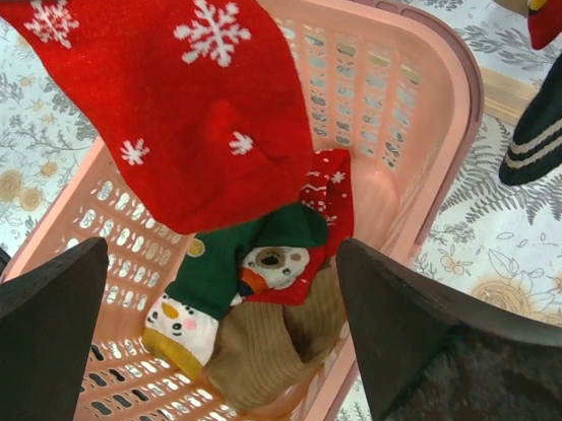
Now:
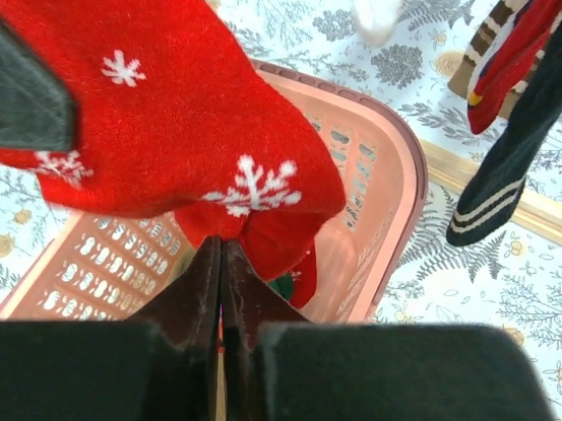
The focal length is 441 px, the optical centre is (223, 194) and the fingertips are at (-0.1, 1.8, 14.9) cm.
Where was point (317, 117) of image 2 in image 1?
[349, 35]
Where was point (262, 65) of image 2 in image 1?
out of view
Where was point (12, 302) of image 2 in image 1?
[28, 249]
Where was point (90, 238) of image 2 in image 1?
[107, 183]
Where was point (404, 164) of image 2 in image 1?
[455, 82]
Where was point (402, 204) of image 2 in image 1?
[453, 128]
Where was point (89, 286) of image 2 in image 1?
[111, 234]
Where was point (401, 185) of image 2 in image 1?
[451, 105]
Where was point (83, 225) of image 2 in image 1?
[99, 166]
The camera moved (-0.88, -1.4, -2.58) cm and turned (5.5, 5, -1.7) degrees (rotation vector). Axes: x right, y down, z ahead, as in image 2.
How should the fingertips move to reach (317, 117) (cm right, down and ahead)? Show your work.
Match in image 1: (349, 35)
Lens distortion: small
Without the rotation = (349, 35) rotated by (-5.5, -5, 1.7) degrees = (309, 87)
Disparity in y = 87 - 117 = -30 px
Pixels from centre = 87 - 194 = -107 px
Depth = (focal length * move down - pixels from centre * move ahead) / disparity = (441 * (-1.4) - (-107) * (-2.58)) / (-30) = (-617.4 - 276.06) / (-30) = -893.46 / (-30) = 29.8 cm
Right of the camera = (x - centre x) * depth / focal length = (317 - 223) * 29.8 / 441 = 6.4 cm
Down from the camera = (y - centre y) * depth / focal length = (117 - 194) * 29.8 / 441 = -5.2 cm
From the fingertips = (right, down, depth) - fingertips = (6.4, -5.2, 29.8) - (-0.1, 1.8, 14.9) = (6.5, -7.0, 14.9) cm
Would the fingertips close on that exact spot? no
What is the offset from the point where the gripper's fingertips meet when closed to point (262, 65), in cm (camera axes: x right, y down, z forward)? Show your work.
Match in image 1: out of view, so can't triangulate
Depth ~ 31.6 cm
Right of the camera = (x - centre x) * depth / focal length = (262 - 223) * 31.6 / 441 = 2.8 cm
Down from the camera = (y - centre y) * depth / focal length = (65 - 194) * 31.6 / 441 = -9.2 cm
From the fingertips = (right, down, depth) - fingertips = (2.8, -9.2, 31.6) - (-0.1, 1.8, 14.9) = (2.9, -11.0, 16.7) cm
Would the fingertips close on that exact spot? no
